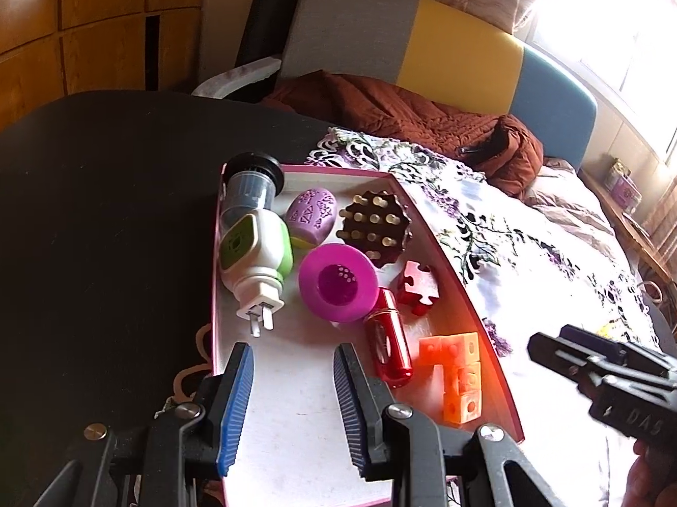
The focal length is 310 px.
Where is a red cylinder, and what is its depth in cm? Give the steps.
Position in the image: (389, 346)
Edges: (369, 342), (405, 334)
Apparent size = sqrt((405 - 369)^2 + (342 - 334)^2) = 37 px
True size ≈ 2.4 cm
Distance = focal length * true size / apparent size = 310 * 2.4 / 37 = 20.1 cm
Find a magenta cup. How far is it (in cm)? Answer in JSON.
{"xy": [338, 282], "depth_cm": 21.5}
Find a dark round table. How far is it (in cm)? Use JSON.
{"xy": [71, 218], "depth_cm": 26.0}
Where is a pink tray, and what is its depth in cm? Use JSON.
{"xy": [496, 371], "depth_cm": 17.9}
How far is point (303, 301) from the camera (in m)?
0.226
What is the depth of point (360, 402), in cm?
8.3
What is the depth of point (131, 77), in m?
0.846
